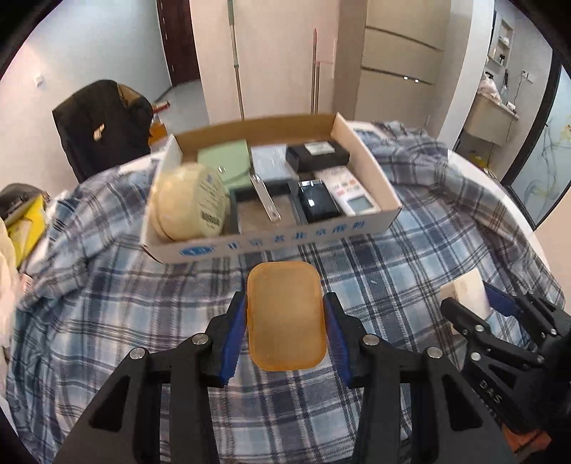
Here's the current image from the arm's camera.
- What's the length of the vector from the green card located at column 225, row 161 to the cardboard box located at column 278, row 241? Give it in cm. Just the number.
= 14.4
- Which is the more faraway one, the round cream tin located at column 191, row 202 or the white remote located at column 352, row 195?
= white remote
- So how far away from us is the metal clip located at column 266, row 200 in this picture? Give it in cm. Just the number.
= 21.2
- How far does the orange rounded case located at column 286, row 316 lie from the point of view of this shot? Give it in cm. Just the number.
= 11.4
